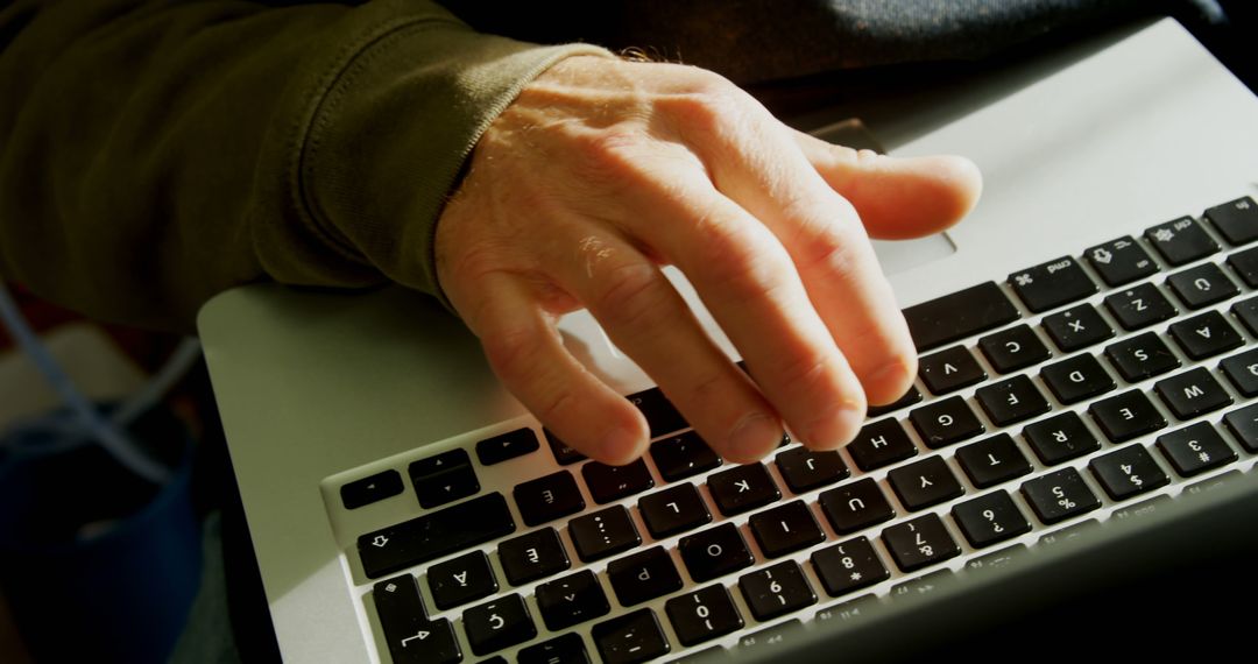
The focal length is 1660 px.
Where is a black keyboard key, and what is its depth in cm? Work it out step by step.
Pixel: (435, 535)
Edge pixels: (361, 558), (509, 510)
Apparent size = √((509 − 361)² + (558 − 510)²) = 156 px
Physical size ≈ 4.1 cm
Distance from the camera = focal length × physical size ÷ apparent size = 1660 × 4.1 ÷ 156 = 43.6 cm
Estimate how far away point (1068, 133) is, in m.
0.515
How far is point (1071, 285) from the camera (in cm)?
47.0
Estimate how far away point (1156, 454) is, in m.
0.436
